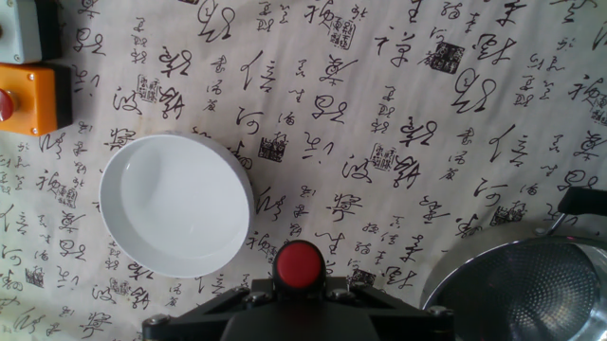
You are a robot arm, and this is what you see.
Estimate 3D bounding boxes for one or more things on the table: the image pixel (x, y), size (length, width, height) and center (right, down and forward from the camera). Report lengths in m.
- white bowl: [177, 206]; [0.192, 0.174, 0.076]; [-0.150, 0.039, 0.542] m

